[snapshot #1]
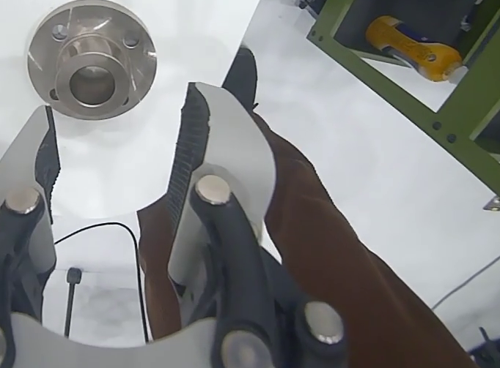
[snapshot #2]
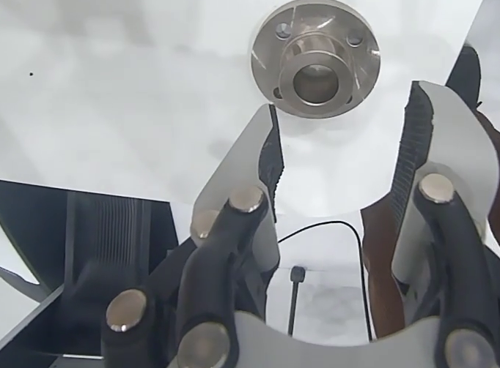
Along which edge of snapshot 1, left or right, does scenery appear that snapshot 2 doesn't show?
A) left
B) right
B
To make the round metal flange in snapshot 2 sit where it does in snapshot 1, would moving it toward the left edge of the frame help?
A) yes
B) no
A
